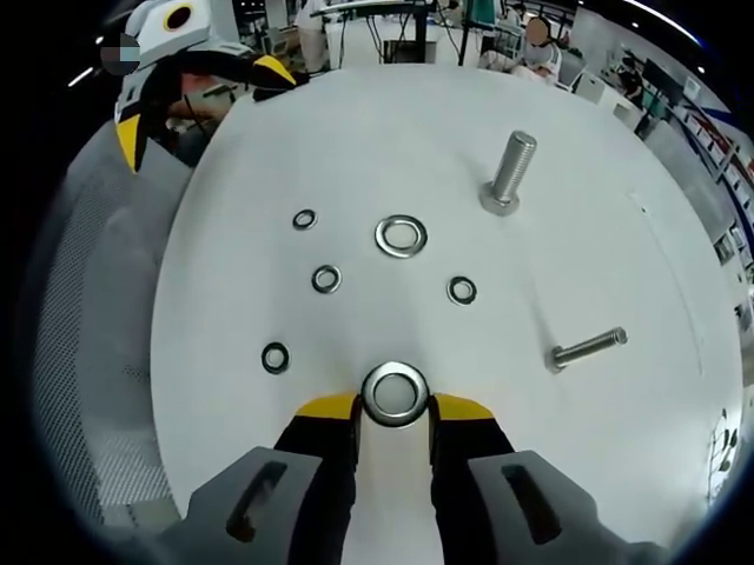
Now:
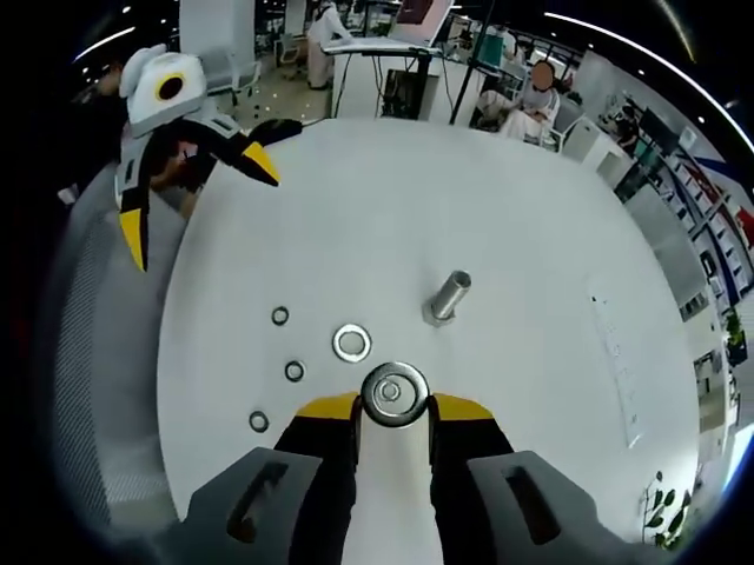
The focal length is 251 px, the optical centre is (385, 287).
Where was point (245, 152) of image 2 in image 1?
[258, 61]
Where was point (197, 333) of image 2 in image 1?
[200, 263]
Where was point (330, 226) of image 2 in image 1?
[355, 137]
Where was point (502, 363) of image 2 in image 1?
[579, 258]
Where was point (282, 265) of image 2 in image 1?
[303, 174]
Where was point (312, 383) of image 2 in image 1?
[349, 291]
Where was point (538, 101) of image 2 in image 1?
[540, 57]
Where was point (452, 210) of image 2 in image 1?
[483, 121]
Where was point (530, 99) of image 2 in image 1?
[531, 55]
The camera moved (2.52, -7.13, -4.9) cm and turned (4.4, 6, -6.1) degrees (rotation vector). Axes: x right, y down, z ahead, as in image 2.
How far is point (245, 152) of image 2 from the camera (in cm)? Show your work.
Same point in image 1: (258, 61)
Lens distortion: too large to triangulate
Depth by eye ≈ 17.4 cm
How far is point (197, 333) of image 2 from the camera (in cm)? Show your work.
Same point in image 1: (200, 263)
Lens distortion: too large to triangulate
Depth by eye ≈ 19.7 cm
